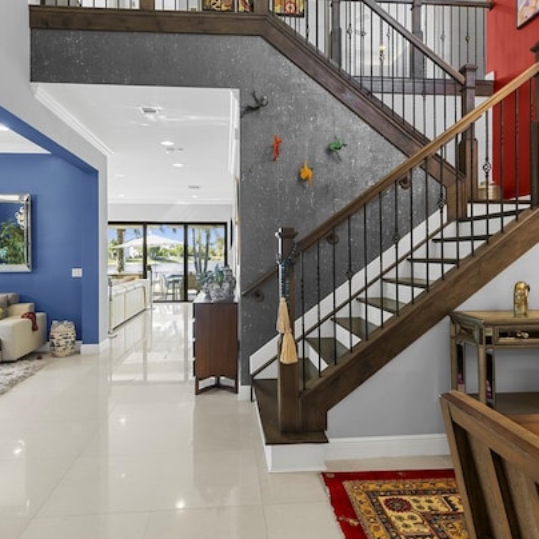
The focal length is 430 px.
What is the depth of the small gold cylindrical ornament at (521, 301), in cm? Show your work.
Edge pixels: (522, 281), (520, 316)
Actual size ≈ 21.4 cm
Size in pixels = √((522 - 520)² + (316 - 281)²) = 35 px
Depth = focal length × actual size / size in pixels = 430 × 21.4 / 35 = 262.9 cm
